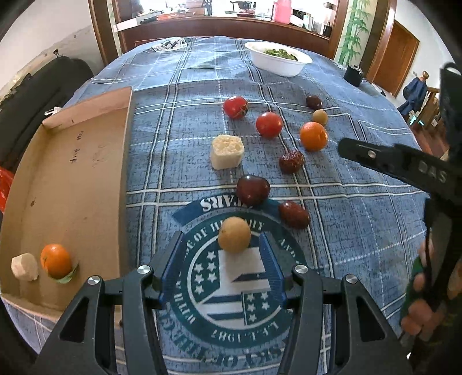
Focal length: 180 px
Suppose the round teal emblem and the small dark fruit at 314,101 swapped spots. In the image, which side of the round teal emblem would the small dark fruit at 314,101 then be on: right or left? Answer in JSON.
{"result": "left"}

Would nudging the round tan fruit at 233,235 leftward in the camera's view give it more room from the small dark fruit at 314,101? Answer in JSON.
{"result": "yes"}

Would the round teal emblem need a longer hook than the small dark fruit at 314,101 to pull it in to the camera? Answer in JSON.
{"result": "no"}

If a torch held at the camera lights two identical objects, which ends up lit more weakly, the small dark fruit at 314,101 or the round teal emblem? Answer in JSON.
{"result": "the small dark fruit"}

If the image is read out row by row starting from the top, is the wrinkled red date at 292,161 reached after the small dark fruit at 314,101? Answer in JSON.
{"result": "yes"}

